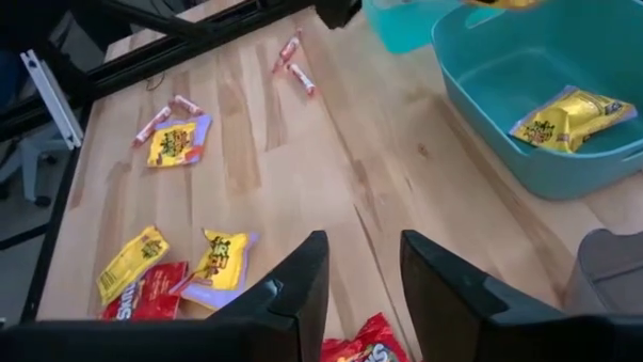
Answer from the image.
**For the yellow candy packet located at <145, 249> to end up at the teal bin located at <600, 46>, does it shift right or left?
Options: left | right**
right

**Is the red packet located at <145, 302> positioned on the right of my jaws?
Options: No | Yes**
No

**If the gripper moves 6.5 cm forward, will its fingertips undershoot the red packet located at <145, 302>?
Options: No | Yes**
Yes

